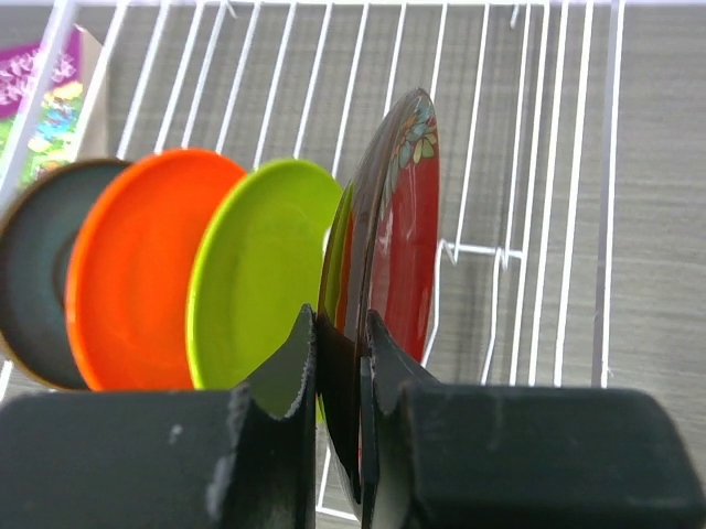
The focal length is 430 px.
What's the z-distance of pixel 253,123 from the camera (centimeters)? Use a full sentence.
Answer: The z-distance from the camera to pixel 253,123 is 34.5 cm.
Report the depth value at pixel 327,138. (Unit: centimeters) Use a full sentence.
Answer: The z-distance from the camera to pixel 327,138 is 33.1 cm.
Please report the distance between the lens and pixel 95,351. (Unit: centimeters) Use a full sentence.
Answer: Seen from the camera, pixel 95,351 lies at a depth of 18.6 cm.
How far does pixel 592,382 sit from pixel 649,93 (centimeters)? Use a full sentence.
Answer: Going straight from pixel 649,93 to pixel 592,382 covers 20.6 cm.
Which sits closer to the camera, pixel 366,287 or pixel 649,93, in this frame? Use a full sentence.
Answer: Depth-wise, of pixel 366,287 and pixel 649,93, the nearer is pixel 366,287.
